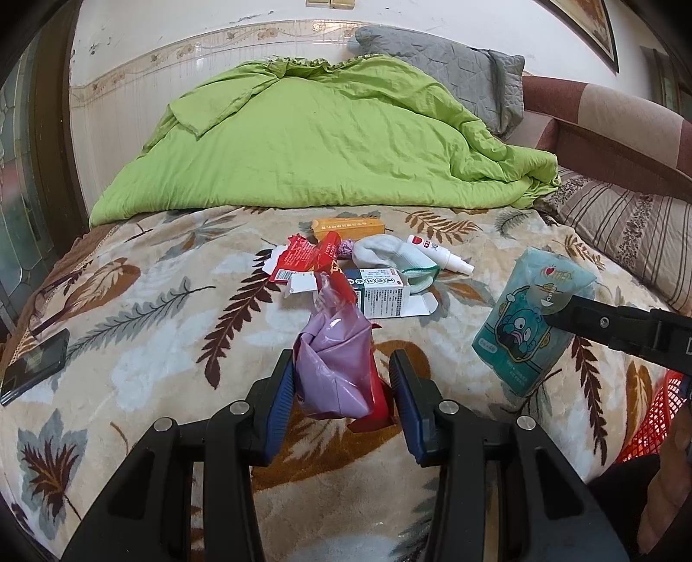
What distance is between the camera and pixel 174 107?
468 millimetres

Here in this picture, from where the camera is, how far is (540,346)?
0.109 metres

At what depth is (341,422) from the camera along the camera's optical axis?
163 mm

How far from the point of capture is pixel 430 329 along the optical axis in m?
0.244

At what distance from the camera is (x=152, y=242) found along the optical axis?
14.62 inches

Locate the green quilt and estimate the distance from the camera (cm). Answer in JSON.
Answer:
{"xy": [324, 143], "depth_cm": 53.3}

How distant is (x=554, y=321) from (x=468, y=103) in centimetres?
94.4

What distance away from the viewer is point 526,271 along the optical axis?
12.1cm

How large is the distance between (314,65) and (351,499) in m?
0.915

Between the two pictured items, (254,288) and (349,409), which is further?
(254,288)

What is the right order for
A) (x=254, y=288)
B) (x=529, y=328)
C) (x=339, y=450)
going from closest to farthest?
(x=529, y=328) → (x=339, y=450) → (x=254, y=288)

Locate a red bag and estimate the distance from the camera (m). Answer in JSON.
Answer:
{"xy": [337, 366], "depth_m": 0.092}

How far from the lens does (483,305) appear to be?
27.3cm

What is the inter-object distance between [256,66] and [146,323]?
0.677m

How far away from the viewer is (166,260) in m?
0.330

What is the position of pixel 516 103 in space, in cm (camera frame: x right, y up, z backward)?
(63.0, 68.0, -64.3)

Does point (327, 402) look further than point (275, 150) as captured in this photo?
No

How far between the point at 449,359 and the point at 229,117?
63.2 centimetres

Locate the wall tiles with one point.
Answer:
(207, 59)

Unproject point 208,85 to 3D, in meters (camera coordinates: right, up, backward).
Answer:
(-0.373, 0.557, -0.498)
